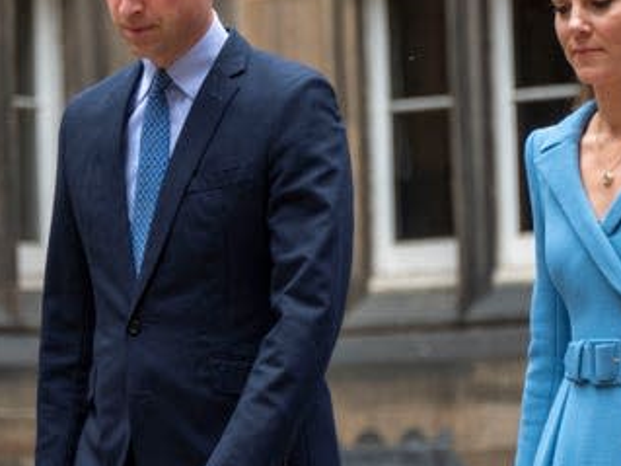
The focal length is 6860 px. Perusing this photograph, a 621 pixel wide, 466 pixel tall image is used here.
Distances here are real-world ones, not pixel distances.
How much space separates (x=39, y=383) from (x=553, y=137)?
3.09 ft

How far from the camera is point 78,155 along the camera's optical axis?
10.7m

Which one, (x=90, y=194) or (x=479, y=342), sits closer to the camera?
(x=90, y=194)

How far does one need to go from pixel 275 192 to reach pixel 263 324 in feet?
0.65

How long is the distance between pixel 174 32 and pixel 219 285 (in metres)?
0.41

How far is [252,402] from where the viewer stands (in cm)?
984

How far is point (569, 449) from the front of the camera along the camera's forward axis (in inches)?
395

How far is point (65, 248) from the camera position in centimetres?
1069

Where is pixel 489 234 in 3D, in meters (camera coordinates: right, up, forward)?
(0.68, -0.01, 25.93)

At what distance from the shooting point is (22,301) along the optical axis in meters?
25.4

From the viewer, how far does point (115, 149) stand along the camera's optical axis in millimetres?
10564

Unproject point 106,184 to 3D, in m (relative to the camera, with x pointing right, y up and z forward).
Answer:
(-0.31, 0.07, 10.51)

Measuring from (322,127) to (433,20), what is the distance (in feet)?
53.6

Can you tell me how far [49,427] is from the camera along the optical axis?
10617 mm

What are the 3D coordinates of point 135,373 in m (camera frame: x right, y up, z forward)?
(-0.26, -0.21, 10.21)

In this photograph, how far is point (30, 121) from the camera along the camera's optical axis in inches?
1028

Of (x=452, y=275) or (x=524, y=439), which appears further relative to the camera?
(x=452, y=275)

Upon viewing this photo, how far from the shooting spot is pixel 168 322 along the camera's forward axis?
33.4 ft

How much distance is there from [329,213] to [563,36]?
43 centimetres

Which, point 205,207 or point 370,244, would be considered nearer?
point 205,207

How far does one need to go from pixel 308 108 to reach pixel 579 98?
1.66 feet
